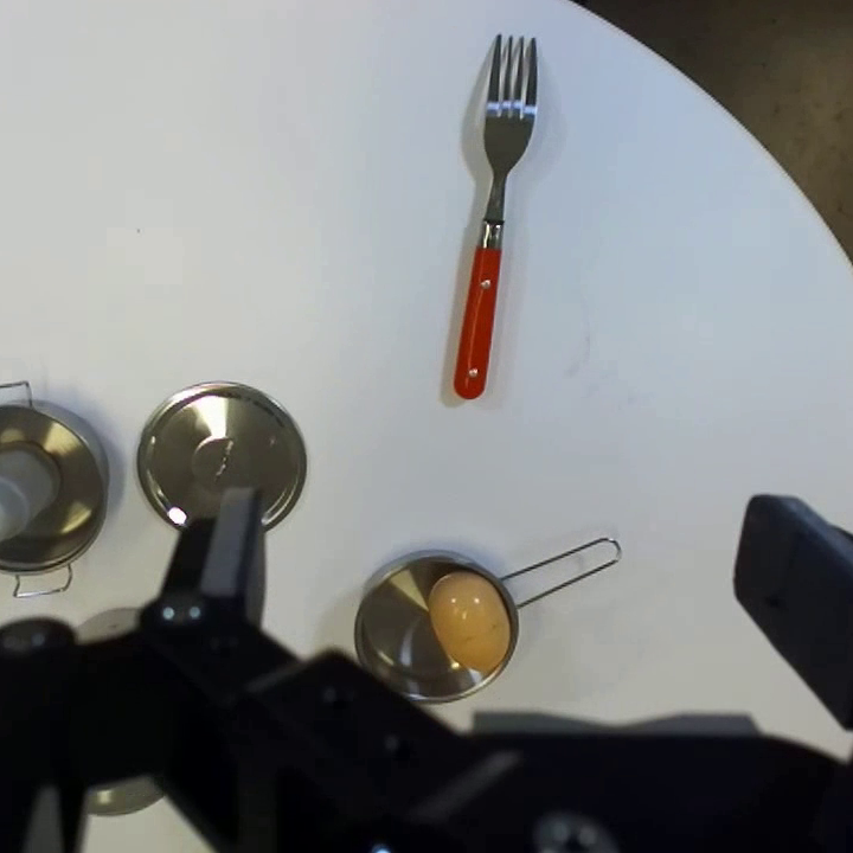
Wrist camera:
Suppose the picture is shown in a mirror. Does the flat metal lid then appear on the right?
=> yes
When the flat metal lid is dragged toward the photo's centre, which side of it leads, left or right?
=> right
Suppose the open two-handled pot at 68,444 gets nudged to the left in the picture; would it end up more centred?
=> no
